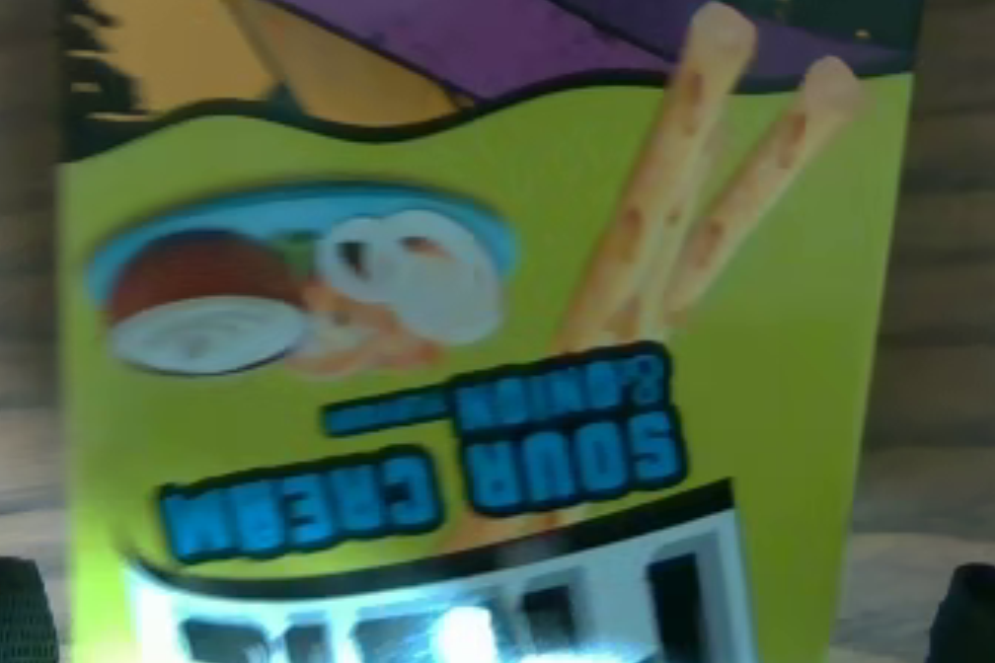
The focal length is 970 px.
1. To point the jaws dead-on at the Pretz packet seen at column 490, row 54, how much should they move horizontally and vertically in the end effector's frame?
0.2 centimetres to the right, then 5.2 centimetres up
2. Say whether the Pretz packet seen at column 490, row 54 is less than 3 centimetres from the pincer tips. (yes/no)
no
